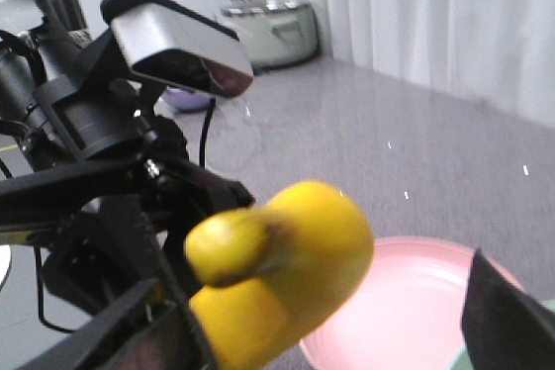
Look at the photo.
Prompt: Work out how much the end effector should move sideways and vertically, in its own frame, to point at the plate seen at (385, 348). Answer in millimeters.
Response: Go 60mm right and 205mm down.

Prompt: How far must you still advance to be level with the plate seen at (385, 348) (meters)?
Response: 0.23m or so.

